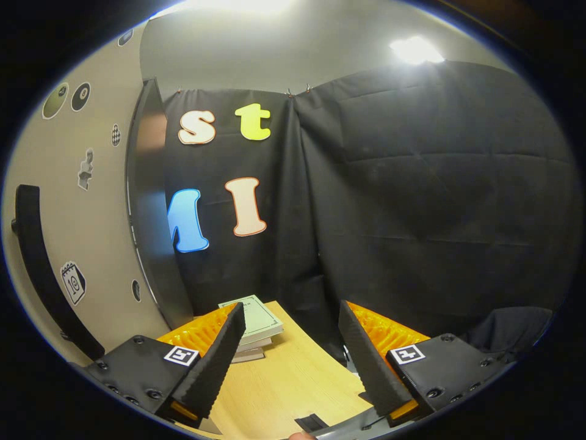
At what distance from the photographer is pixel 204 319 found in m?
0.109

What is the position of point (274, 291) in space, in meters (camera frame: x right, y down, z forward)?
(-0.086, 0.389, 0.877)

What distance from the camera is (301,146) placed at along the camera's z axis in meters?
0.909

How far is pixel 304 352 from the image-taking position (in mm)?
477

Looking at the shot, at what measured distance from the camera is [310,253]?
0.873m

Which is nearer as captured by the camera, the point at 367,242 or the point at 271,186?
the point at 367,242

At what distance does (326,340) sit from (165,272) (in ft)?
3.058

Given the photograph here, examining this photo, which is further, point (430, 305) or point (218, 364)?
point (430, 305)

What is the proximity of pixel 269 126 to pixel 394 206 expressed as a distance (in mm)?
746

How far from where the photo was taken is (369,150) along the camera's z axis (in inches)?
26.58

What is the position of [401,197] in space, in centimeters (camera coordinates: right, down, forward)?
(39.0, -9.5, 61.7)

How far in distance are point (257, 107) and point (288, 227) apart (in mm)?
750

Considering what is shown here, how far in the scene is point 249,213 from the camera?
2.709ft

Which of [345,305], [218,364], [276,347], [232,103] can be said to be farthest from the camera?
[232,103]

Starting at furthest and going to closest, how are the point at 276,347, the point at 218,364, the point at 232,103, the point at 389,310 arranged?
1. the point at 232,103
2. the point at 389,310
3. the point at 276,347
4. the point at 218,364

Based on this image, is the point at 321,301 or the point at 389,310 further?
the point at 321,301

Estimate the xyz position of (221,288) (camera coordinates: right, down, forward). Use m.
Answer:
(-0.303, 0.328, 0.741)

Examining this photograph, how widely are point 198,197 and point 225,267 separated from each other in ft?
1.140

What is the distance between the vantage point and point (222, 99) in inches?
30.98

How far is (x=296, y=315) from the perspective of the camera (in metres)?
0.891

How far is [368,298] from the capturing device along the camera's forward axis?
71.5cm

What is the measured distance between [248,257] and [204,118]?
770 millimetres

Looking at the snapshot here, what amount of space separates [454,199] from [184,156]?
1039 millimetres
